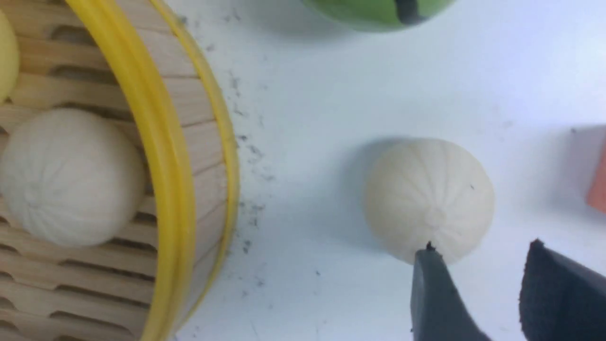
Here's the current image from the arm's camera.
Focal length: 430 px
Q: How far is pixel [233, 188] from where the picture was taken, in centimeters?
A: 19.5 centimeters
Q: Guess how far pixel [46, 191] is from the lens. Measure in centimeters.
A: 15.2 centimeters
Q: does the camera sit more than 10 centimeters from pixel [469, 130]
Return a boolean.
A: true
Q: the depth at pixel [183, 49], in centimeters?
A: 18.1 centimeters
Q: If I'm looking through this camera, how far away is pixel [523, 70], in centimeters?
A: 17.9 centimeters
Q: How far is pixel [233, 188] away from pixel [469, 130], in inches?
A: 4.2 inches
